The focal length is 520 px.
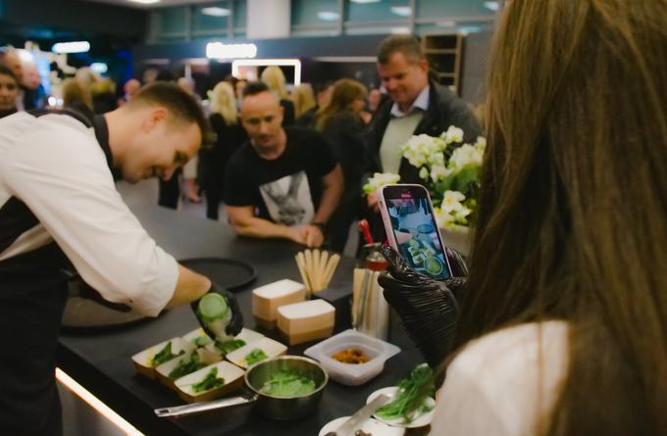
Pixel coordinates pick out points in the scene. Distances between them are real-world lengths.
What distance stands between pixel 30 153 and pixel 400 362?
40.7 inches

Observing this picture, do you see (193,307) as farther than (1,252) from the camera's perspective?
Yes

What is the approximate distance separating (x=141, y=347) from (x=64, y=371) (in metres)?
0.25

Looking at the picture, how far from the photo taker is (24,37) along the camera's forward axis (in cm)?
1416

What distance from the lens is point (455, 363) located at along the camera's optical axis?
0.52m

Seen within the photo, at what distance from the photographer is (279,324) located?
1.49 meters

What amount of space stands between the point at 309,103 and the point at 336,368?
181 inches

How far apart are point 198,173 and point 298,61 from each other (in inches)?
163

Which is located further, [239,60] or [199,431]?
[239,60]

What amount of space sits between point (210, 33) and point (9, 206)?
1192 centimetres

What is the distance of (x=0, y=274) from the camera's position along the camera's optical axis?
3.97 feet

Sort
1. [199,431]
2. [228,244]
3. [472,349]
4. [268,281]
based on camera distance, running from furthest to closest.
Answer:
[228,244] → [268,281] → [199,431] → [472,349]

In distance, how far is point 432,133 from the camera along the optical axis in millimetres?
2904

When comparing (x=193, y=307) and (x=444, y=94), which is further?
(x=444, y=94)

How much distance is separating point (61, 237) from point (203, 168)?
451cm

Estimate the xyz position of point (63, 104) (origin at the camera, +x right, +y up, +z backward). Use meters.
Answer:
(-2.52, 1.06, -4.84)

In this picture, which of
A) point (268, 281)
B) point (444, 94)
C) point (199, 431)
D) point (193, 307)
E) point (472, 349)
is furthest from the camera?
point (444, 94)

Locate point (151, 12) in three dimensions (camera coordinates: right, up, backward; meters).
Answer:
(-4.64, 5.25, -13.23)

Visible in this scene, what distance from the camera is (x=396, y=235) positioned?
1.03 metres

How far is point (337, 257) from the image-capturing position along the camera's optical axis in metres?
1.77

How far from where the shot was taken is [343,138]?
12.8 ft

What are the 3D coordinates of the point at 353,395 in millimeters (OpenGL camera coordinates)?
(47, -417, -1220)

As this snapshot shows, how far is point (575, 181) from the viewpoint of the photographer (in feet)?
1.73
